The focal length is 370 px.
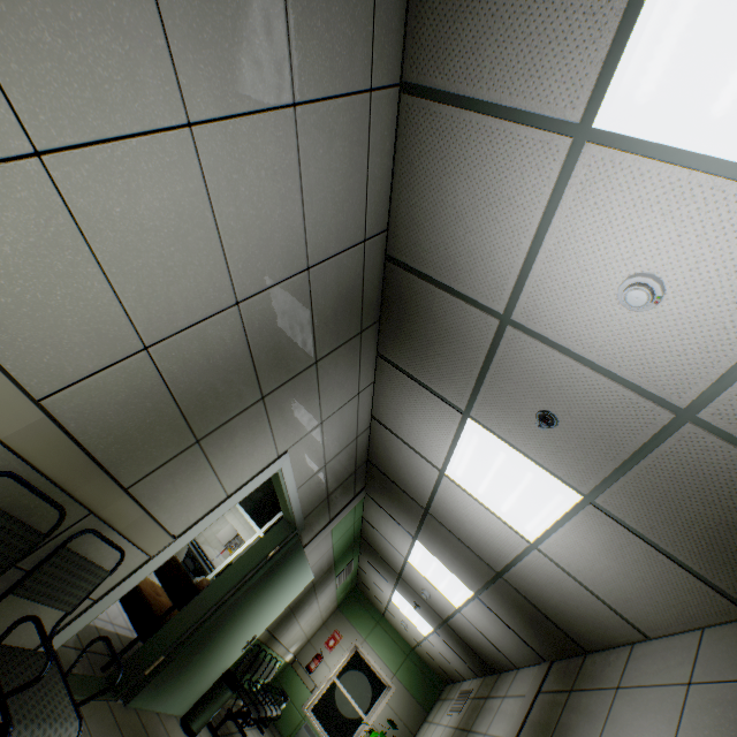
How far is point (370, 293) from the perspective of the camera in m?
2.84

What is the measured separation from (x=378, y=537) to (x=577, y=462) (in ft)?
15.4

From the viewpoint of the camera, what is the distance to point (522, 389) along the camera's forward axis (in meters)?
2.45

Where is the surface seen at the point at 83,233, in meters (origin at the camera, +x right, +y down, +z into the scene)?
(-1.00, -0.47, 1.29)

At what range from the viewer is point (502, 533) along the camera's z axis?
11.6 ft

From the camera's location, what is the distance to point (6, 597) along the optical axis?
1.72m

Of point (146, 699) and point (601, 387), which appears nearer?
point (601, 387)

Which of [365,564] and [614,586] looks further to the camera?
[365,564]

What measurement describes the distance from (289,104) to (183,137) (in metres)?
0.50

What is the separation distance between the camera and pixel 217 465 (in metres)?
2.58

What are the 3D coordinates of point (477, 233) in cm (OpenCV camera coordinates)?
(62, -77, 209)

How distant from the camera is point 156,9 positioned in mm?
1125

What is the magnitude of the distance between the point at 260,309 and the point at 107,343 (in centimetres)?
76

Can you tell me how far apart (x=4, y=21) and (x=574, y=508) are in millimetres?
3570

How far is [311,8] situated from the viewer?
1445 millimetres

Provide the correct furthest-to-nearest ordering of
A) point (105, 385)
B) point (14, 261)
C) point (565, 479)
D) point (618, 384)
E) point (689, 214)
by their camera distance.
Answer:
point (565, 479)
point (618, 384)
point (105, 385)
point (689, 214)
point (14, 261)

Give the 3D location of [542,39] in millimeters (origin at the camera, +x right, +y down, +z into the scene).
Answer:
(689, -1298, 1455)

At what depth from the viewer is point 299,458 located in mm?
3473

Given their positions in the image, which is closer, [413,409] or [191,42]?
[191,42]

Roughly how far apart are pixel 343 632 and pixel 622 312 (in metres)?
10.5

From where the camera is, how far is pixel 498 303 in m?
2.23

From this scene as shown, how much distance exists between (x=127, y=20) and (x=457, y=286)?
6.19 feet

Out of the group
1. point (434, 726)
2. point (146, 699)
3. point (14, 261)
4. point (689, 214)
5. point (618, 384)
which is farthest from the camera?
point (434, 726)
